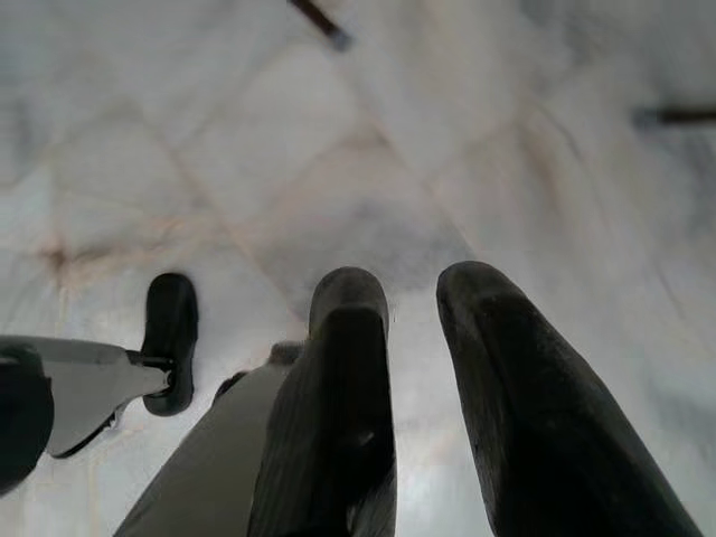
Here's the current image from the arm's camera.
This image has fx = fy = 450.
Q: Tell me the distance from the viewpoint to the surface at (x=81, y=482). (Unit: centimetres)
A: Approximately 63.1 cm.
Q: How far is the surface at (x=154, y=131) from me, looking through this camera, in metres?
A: 0.629 m from the camera.
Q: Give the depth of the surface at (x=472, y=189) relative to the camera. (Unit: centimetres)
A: 66.2 cm.
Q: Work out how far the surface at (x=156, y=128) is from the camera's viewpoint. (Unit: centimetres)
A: The depth is 62.9 cm.
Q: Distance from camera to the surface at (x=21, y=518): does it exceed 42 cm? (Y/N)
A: Y
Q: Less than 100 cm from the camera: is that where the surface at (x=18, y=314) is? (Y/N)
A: Y
